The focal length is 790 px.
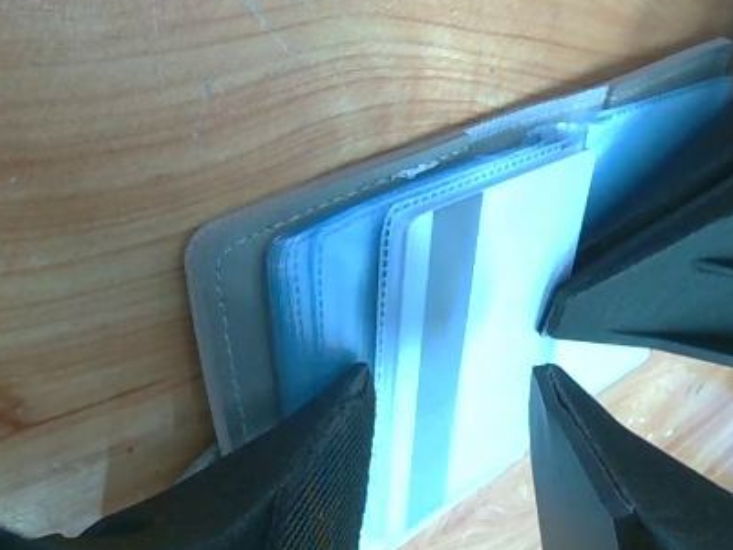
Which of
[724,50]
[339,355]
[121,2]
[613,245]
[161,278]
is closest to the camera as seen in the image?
[121,2]

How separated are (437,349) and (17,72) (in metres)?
0.10

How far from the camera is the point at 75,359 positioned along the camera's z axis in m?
0.11

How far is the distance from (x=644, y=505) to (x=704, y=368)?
295 millimetres

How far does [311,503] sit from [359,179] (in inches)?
2.24

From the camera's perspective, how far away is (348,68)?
0.12 m

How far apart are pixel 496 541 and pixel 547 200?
0.14 m

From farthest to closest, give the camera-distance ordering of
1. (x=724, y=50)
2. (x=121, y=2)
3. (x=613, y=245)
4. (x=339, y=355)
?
(x=724, y=50) → (x=613, y=245) → (x=339, y=355) → (x=121, y=2)

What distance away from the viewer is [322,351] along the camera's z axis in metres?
0.14

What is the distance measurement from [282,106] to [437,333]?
6.3 cm

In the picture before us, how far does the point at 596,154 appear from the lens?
17.3 centimetres

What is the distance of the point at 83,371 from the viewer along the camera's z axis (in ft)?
0.38

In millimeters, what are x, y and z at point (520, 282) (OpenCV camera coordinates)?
(34, 2, 171)

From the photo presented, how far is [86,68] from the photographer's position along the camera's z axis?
0.313ft

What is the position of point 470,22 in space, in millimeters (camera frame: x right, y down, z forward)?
(18, -44, 137)

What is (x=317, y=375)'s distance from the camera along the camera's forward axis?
0.14m

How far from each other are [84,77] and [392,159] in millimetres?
56

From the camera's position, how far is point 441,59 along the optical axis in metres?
0.14

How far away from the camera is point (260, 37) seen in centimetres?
11.0

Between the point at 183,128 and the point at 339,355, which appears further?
the point at 339,355

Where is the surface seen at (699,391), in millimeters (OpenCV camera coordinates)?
(156, 55, 355)

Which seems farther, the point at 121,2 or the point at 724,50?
the point at 724,50

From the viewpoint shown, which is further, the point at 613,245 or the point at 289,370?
the point at 613,245
